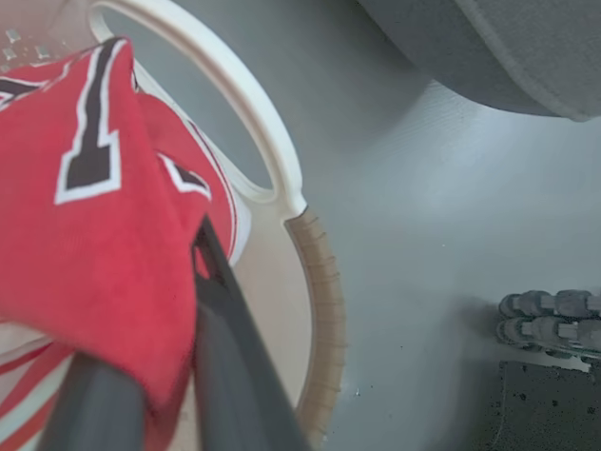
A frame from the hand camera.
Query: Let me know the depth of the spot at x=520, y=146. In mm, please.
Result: 557 mm.
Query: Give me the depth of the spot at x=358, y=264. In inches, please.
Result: 16.1 in.
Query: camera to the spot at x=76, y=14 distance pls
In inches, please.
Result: 5.6 in.
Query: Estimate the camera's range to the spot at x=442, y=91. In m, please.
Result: 0.488 m.
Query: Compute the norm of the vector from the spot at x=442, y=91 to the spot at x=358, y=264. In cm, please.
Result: 20.2 cm.
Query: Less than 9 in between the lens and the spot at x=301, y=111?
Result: Nope.
